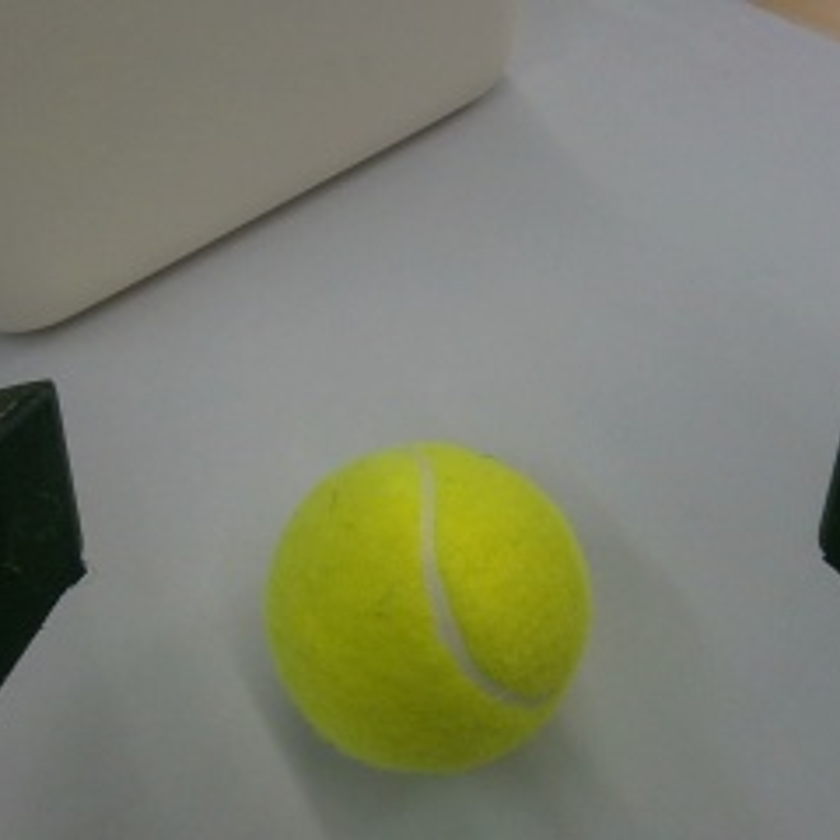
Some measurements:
Q1. For my lab report, what is the width of the yellow-green tennis ball?
A1. My estimate is 6.0 cm.

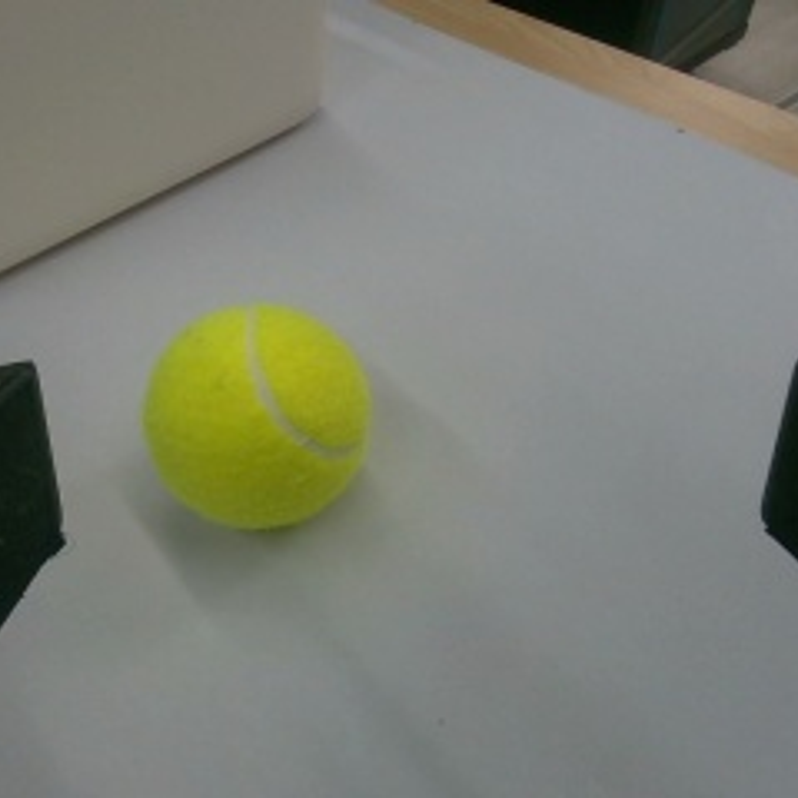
Q2. For my lab report, what is the width of the tennis ball?
A2. My estimate is 6.1 cm.

